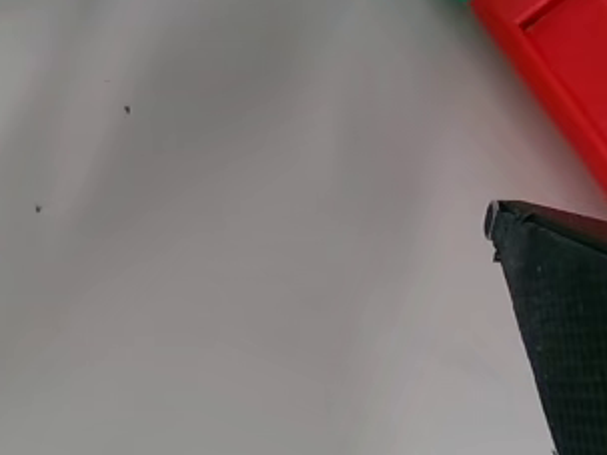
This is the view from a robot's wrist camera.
Could you estimate how far the spot at pixel (319, 81) is from the camera in inches? Roughly is fine. Number only.
=> 9
How long would a straight line from the spot at pixel (373, 413) to the spot at pixel (191, 79) be in inches? Roughly is fine. Number only.
=> 4
How far is the spot at pixel (317, 231) from where the picture was taken in inches? Roughly is fine. Number only.
=> 8
The spot at pixel (87, 223) vs the spot at pixel (397, 103): is the first one nearer the camera? (Y/N)
=> Y
How far are the spot at pixel (87, 223) and the spot at pixel (319, 81) from each other in inches? Roughly is fine. Number only.
=> 3
does the spot at pixel (191, 79) exceed 20 in in distance from the camera
(Y/N)
=> N
